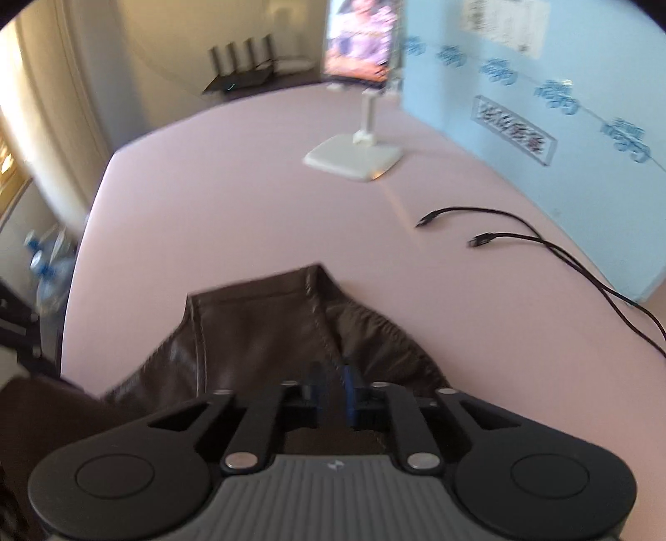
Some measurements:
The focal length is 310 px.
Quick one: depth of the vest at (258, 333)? 19.7 cm
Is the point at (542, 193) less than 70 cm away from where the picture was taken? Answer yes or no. yes
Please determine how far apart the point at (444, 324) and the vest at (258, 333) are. 12.6 cm
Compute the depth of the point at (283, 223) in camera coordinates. 27.6 cm
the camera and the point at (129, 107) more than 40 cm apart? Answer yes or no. yes
